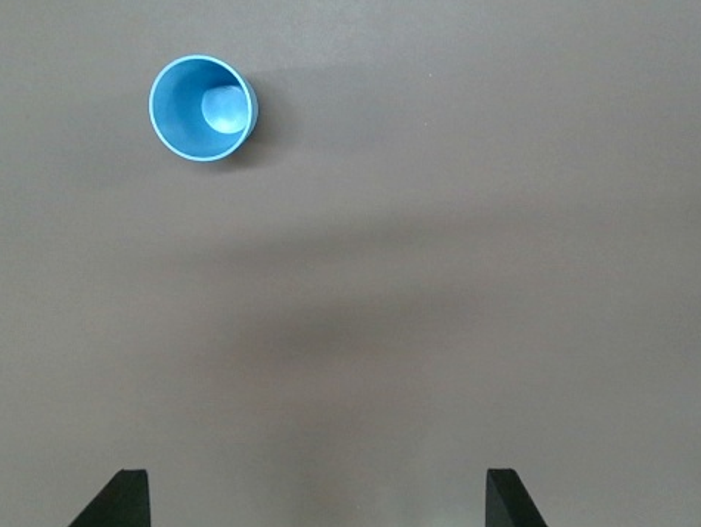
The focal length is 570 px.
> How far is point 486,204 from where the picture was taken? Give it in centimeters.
56.7 centimeters
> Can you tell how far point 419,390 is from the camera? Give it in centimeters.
62.7 centimeters
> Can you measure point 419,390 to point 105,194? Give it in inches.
15.1 inches
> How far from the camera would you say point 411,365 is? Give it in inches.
24.3 inches
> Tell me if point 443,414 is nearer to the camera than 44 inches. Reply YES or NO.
YES
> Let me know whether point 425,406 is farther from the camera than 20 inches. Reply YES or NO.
YES
